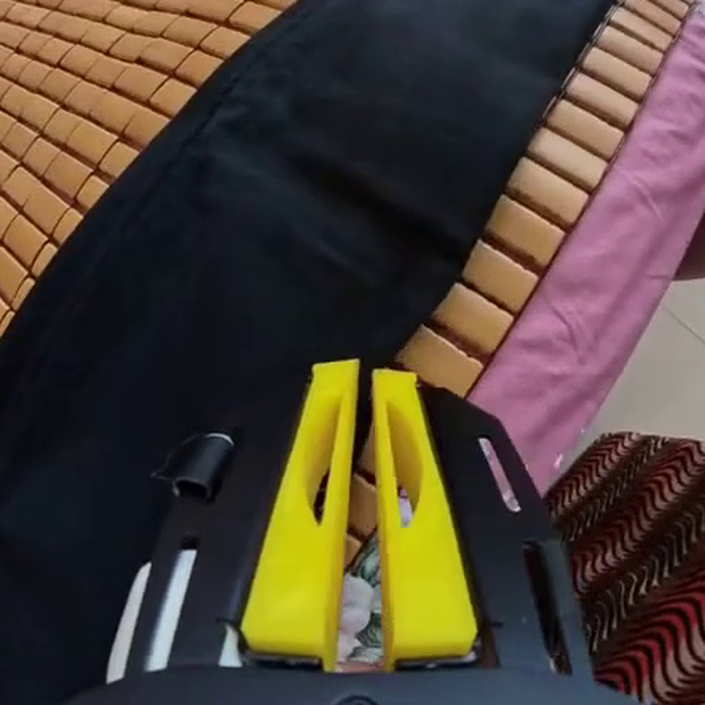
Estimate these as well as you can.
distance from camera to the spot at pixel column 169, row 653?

Roughly 5.6 centimetres.

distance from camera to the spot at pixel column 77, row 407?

Roughly 21.1 centimetres.

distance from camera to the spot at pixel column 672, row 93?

Roughly 20.6 centimetres.

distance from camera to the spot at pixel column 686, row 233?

Roughly 22.9 centimetres.

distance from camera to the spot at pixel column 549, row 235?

Roughly 20.3 centimetres.

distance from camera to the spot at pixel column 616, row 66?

Roughly 20.9 centimetres.

